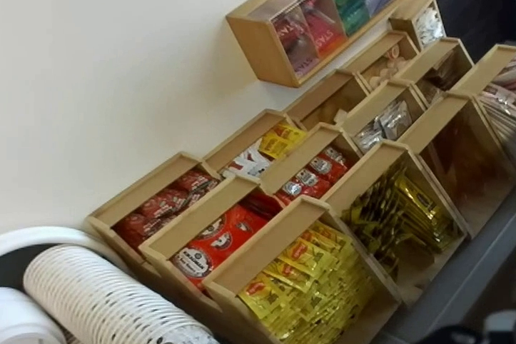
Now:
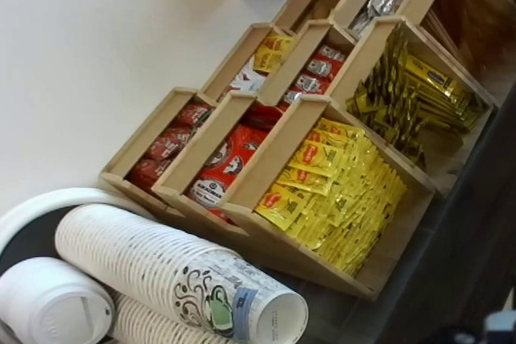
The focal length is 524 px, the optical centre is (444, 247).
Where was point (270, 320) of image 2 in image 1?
out of view
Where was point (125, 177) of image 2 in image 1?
[112, 226]
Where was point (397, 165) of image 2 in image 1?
[373, 274]
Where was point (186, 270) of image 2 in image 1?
[160, 340]
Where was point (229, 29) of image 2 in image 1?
[245, 109]
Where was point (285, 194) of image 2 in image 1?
[269, 284]
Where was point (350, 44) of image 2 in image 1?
[353, 153]
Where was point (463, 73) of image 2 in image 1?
[447, 201]
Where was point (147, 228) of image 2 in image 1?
[126, 286]
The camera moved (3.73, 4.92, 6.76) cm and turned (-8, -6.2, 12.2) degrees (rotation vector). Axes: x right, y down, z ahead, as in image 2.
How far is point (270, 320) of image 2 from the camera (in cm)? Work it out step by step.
Same point in image 1: out of view, so can't triangulate
Depth ≈ 47.7 cm
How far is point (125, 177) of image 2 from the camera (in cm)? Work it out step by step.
Same point in image 1: (112, 226)
Lens distortion: small
Corrected for the turn = (112, 226) rotated by (8, 6.2, -12.2) degrees = (180, 217)
Shift in x = 180 - 125 = 55 px
Pixels from centre = 180 - 444 = -264 px
Depth = (focal length × move right - pixels from centre × move ahead) / shift = (524 × 3.73 - (-264) × 6.76) / 55 = (1954.52 - (-1784.64)) / 55 = 3739.16 / 55 = 68.0 cm
